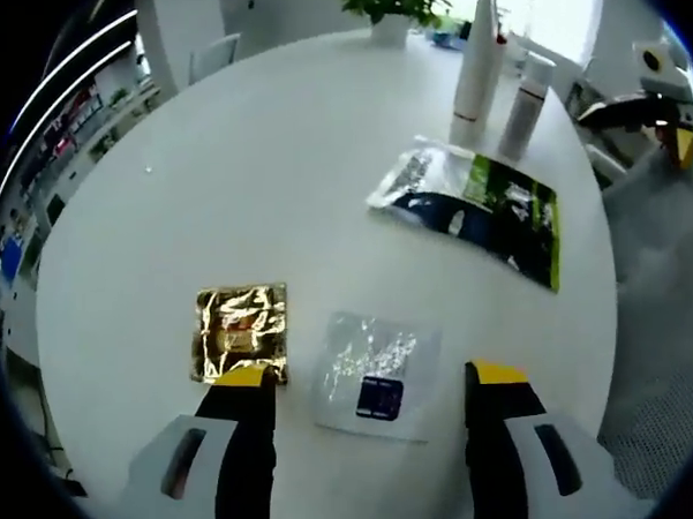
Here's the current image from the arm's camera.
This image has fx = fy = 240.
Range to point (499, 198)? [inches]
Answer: 6.7 inches
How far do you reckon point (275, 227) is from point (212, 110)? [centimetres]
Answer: 38.0 centimetres
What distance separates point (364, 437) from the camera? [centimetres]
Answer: 10.2 centimetres
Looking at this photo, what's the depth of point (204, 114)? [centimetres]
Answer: 34.9 centimetres
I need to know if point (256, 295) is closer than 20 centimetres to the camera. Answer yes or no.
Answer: yes
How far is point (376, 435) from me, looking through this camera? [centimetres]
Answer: 10.2 centimetres
